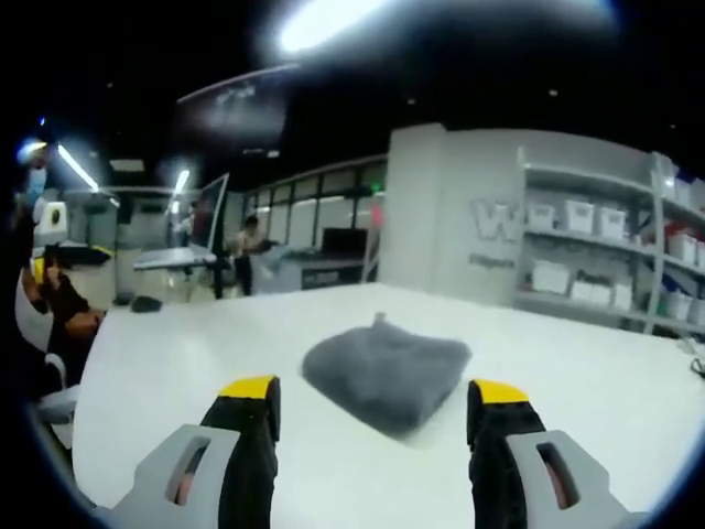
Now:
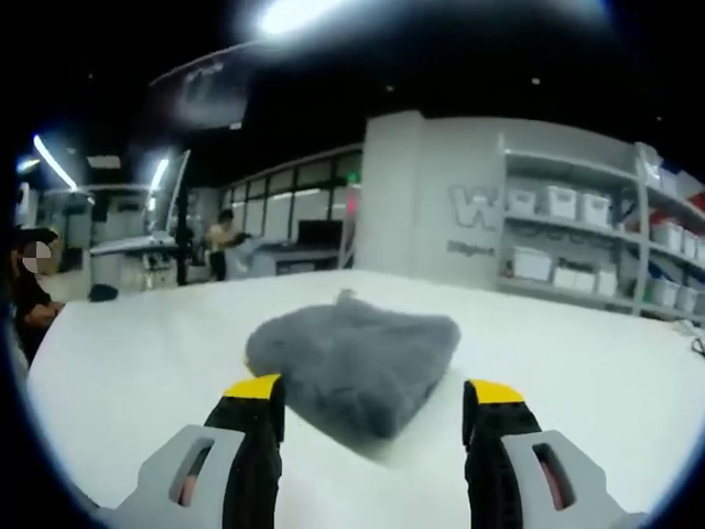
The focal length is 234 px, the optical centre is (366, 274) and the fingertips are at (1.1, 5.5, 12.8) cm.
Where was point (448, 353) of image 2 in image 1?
[460, 371]
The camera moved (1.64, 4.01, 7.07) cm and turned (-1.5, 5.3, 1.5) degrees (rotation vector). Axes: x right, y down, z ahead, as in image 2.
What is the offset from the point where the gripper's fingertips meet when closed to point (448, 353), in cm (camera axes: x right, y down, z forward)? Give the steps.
Match in image 1: (460, 371)
Lens distortion: too large to triangulate
Depth by eye: about 20.4 cm
Right of the camera: about 7.8 cm
Down from the camera: about 7.5 cm
Offset = (right, down, depth) - fingertips = (7.8, 7.5, 20.4) - (1.1, 5.5, 12.8) = (6.7, 2.0, 7.6) cm
Is that point where the fingertips would close? no
